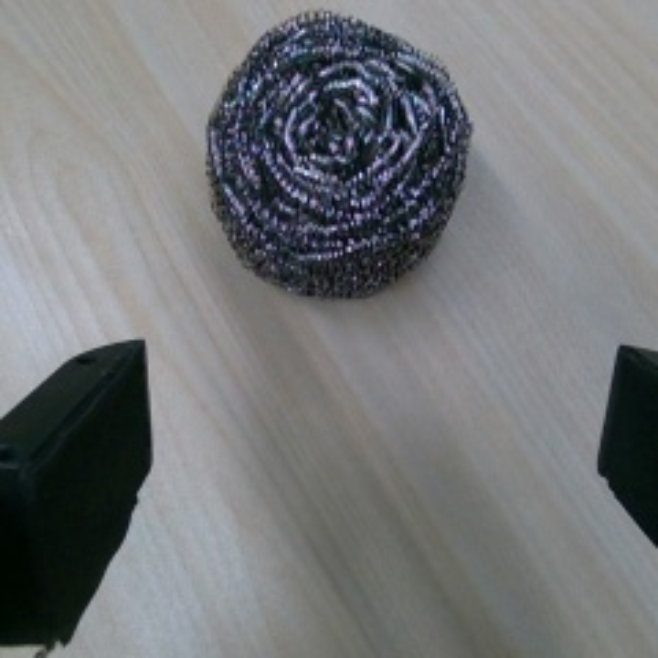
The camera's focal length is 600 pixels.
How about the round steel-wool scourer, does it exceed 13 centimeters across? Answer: No
